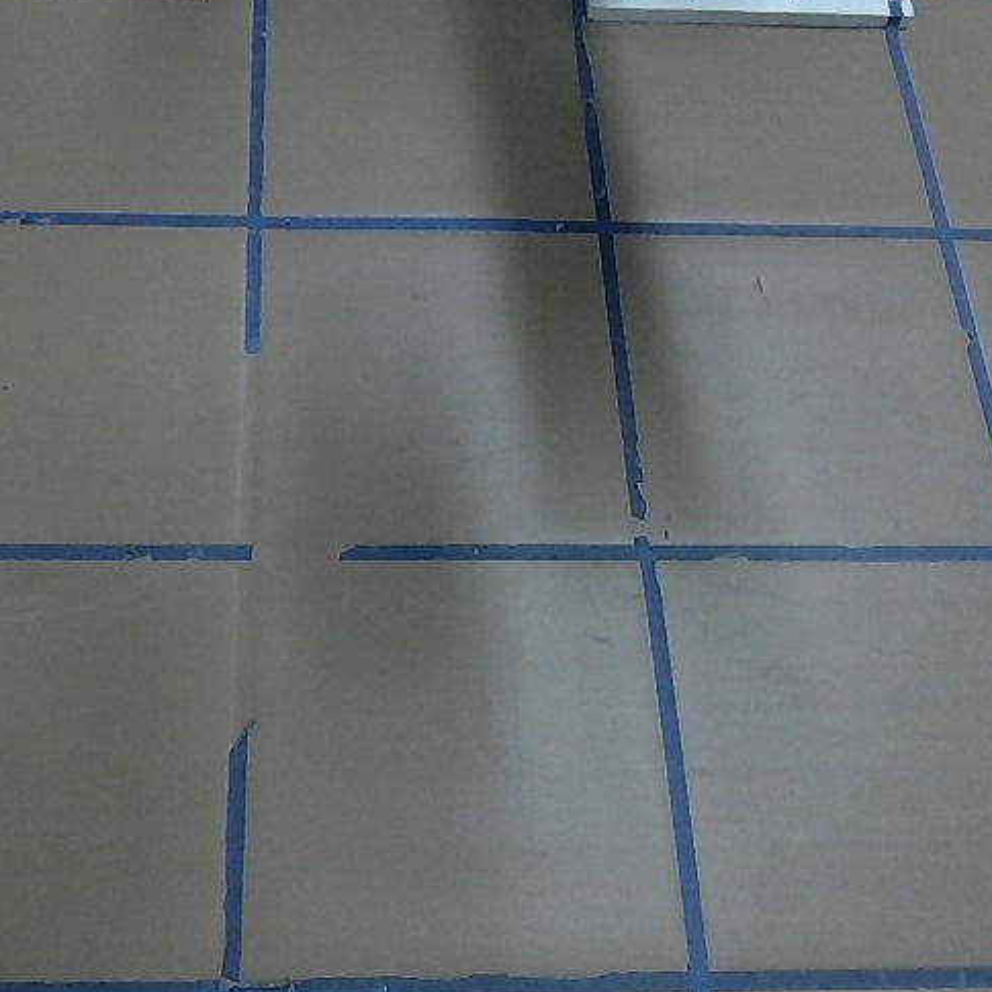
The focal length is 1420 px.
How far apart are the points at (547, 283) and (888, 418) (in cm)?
23.7
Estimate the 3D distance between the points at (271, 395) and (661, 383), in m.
0.254
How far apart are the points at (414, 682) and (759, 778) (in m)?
0.200
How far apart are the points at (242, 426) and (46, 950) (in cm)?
31.7
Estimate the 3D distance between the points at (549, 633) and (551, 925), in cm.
16.0
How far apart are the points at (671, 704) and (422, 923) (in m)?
0.189
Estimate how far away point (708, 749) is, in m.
0.806
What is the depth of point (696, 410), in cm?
91.3
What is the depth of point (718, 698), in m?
0.823
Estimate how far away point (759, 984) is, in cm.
74.6
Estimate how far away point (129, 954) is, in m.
0.739
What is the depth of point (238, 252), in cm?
95.4
